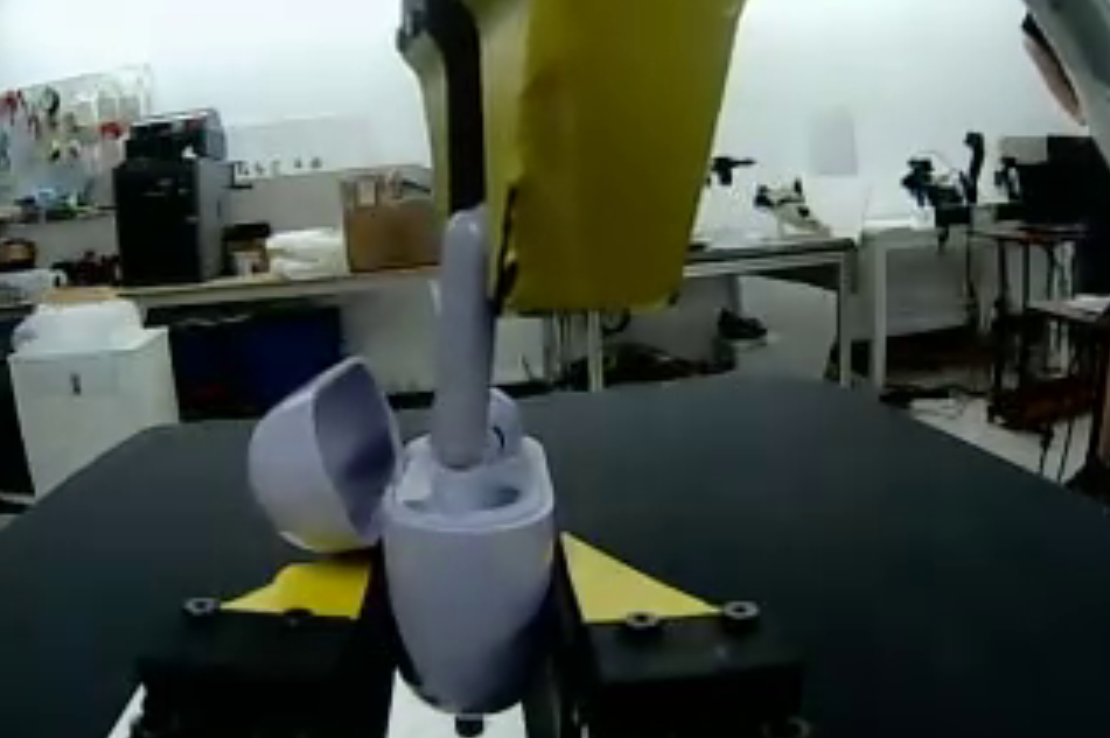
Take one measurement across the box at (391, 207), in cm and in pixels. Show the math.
Physical span ≈ 32.0 cm
Edge pixels: (389, 172), (396, 266)
Apparent span = sqrt((396 - 389)^2 + (266 - 172)^2) = 94 px
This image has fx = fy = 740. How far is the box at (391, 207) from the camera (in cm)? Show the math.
Depth = focal length * physical span / apparent span = 740 * 32.0 / 94 = 251.9 cm
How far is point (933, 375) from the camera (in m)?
3.064
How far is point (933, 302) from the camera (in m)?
3.166
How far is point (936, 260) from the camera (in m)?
3.149
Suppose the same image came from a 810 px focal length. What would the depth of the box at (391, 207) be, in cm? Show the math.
Depth = focal length * physical span / apparent span = 810 * 32.0 / 94 = 275.7 cm
